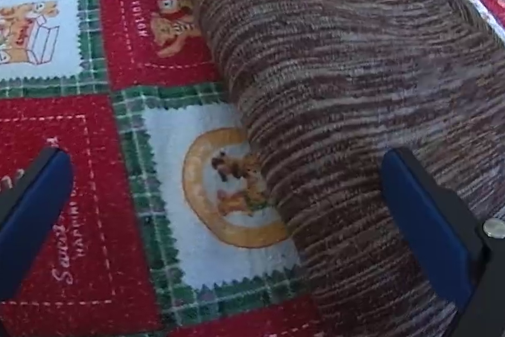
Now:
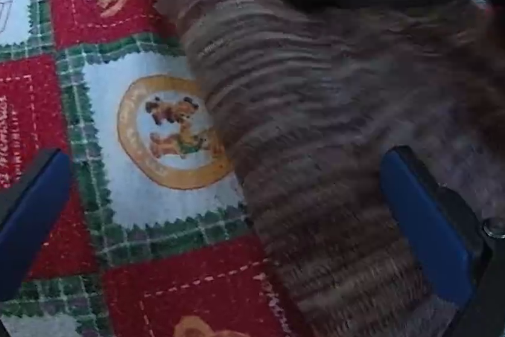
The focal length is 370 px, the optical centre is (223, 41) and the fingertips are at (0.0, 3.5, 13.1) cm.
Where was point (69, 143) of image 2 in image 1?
[131, 195]
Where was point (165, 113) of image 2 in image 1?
[231, 169]
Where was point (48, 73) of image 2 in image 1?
[104, 116]
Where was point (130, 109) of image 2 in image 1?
[196, 165]
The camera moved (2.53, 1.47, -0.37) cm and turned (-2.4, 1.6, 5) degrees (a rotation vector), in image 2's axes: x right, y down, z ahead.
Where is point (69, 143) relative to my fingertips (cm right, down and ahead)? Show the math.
In image 1: (131, 195)
Lens distortion: too large to triangulate
Depth: about 12.2 cm
Right of the camera: about -5.6 cm
Down from the camera: about 3.7 cm
From the fingertips = (right, down, depth) - fingertips = (-5.6, 3.7, 12.2) - (0.0, 3.5, 13.1) = (-5.6, 0.2, -0.9) cm
Between the fingers? no
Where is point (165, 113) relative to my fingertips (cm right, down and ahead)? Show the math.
In image 1: (231, 169)
Lens distortion: small
Corrected for the turn = (231, 169) rotated by (2.4, -1.6, -5) degrees = (231, 151)
Disparity in x = 231 - 165 = 66 px
Pixels from centre = 231 - 223 = 8 px
Depth = (focal length * move right - pixels from centre * move ahead) / disparity = (370 * 2.53 - 8 * (-0.37)) / 66 = (936.1 - (-2.96)) / 66 = 939.06 / 66 = 14.2 cm
Right of the camera = (x - centre x) * depth / focal length = (165 - 223) * 14.2 / 370 = -2.2 cm
Down from the camera = (y - centre y) * depth / focal length = (113 - 41) * 14.2 / 370 = 2.8 cm
From the fingertips = (right, down, depth) - fingertips = (-2.2, 2.8, 14.2) - (0.0, 3.5, 13.1) = (-2.2, -0.7, 1.1) cm
Between the fingers? maybe
